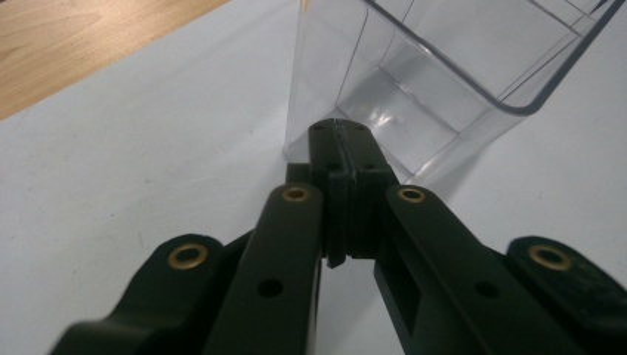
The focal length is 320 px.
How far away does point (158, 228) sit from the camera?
0.462 feet

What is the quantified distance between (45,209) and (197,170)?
6.5cm

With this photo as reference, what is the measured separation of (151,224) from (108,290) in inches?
1.19

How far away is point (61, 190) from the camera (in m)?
0.141

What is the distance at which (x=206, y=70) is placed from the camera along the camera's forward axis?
0.578 feet

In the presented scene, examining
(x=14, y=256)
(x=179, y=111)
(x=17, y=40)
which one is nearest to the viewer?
(x=14, y=256)

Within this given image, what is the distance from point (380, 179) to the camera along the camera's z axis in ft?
0.284

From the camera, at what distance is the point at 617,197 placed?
7.13 inches

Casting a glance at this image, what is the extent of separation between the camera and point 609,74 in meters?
0.220

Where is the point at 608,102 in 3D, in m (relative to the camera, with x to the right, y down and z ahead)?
(0.193, -0.049, 0.209)

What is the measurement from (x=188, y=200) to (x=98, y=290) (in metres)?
0.050

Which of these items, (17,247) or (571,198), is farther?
(571,198)

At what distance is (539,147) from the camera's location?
0.188 metres

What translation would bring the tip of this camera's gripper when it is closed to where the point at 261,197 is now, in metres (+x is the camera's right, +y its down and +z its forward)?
(-0.030, 0.014, 0.045)

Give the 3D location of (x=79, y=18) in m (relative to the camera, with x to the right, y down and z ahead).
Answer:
(-0.145, -0.099, 0.197)

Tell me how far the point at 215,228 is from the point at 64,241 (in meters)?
0.061

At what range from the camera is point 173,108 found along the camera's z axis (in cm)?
16.4

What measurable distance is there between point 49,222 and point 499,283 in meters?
0.165

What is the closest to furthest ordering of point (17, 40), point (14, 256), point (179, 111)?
point (14, 256) → point (179, 111) → point (17, 40)

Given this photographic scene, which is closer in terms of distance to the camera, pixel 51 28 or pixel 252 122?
pixel 252 122

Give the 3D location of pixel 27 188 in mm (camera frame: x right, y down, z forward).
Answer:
(-126, 5, 140)

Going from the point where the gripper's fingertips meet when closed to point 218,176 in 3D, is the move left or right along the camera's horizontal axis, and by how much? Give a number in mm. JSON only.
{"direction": "left", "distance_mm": 50}

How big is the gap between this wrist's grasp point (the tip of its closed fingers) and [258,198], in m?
0.056

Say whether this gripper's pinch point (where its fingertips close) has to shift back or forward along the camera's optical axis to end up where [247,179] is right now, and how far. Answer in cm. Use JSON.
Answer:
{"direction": "forward", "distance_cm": 4.8}

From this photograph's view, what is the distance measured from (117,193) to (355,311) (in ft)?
0.390

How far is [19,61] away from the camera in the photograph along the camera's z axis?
0.588 feet

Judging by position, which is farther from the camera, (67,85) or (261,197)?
(67,85)
